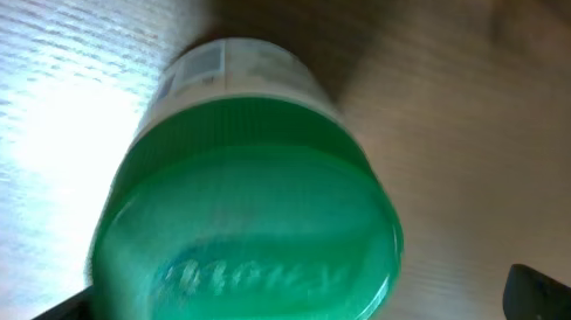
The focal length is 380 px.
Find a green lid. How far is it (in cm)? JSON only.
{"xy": [246, 252], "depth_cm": 7.5}
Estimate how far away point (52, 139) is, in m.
0.141
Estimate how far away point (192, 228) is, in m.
0.071
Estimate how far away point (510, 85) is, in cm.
16.6
